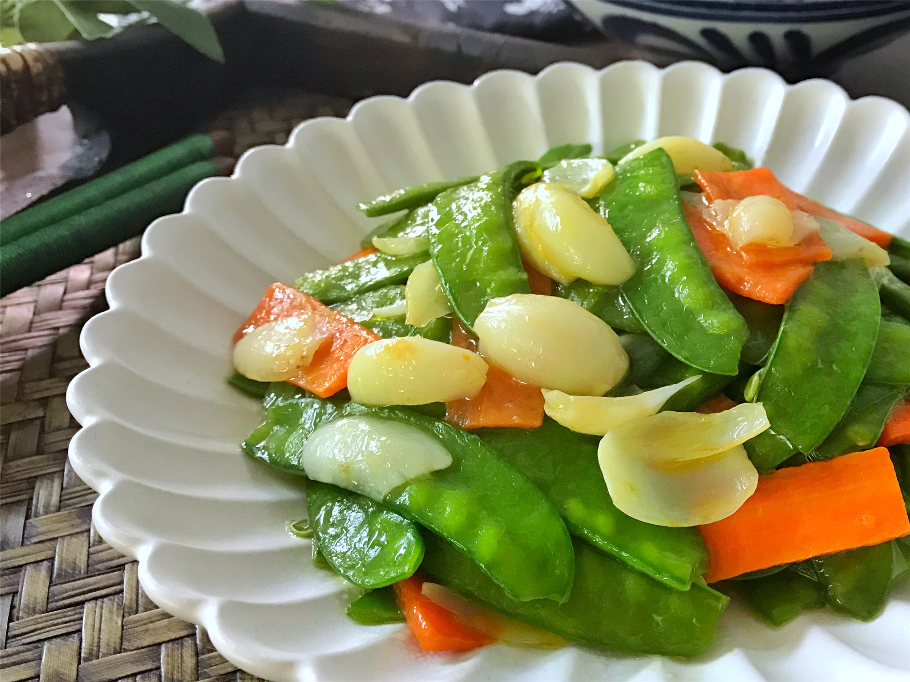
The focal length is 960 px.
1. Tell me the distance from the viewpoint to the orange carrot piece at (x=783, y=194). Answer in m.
About 0.25 metres.
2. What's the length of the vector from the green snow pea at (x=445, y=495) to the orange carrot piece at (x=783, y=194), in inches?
About 5 inches.
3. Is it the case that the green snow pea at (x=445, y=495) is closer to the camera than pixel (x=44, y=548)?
Yes.
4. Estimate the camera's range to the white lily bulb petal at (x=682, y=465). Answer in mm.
About 191 millimetres.
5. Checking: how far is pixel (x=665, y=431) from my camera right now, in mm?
About 193 millimetres.
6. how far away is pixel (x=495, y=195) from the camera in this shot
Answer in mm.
About 237 millimetres.
